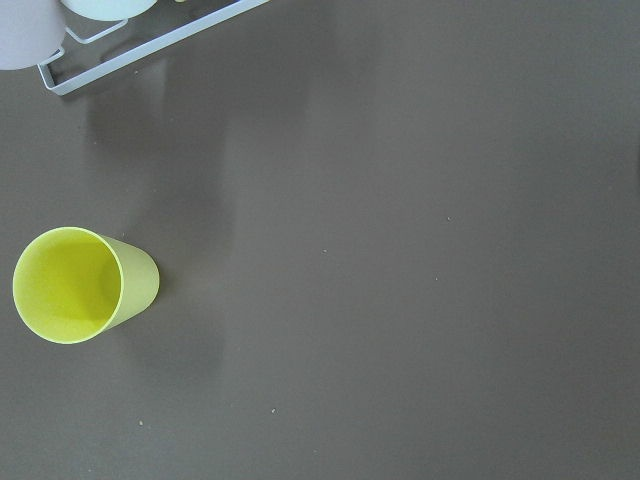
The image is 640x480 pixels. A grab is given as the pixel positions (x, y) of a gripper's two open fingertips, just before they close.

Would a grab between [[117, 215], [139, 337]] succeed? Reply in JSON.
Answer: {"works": true}

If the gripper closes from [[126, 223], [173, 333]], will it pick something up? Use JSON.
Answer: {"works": false, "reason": "slips"}

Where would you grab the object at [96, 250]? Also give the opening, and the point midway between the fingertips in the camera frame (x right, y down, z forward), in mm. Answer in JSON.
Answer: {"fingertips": [[85, 220], [91, 348]], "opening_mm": 90, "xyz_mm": [-164, 29, 329]}

